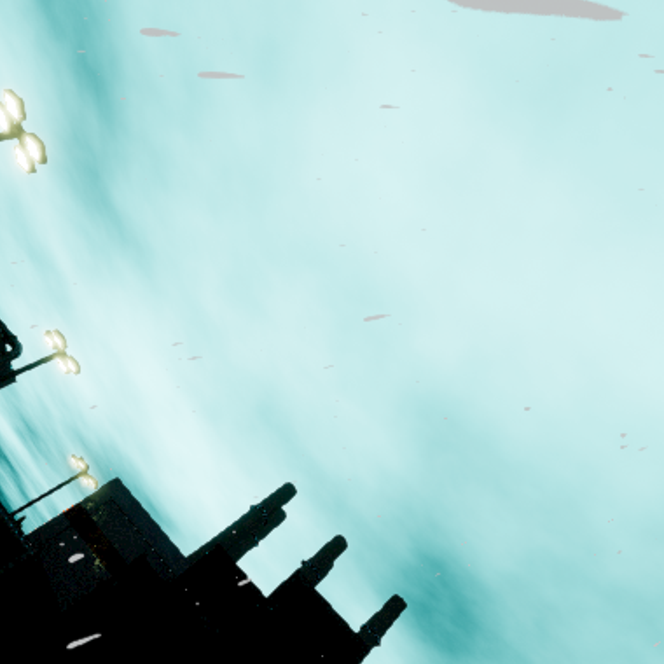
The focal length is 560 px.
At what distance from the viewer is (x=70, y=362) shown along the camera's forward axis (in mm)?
25444

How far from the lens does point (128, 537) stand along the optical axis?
3179 cm

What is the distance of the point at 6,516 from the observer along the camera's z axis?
13056mm

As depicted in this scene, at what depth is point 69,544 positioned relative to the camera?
30.9 m

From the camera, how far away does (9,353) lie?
56164mm

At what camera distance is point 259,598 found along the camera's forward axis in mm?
15796
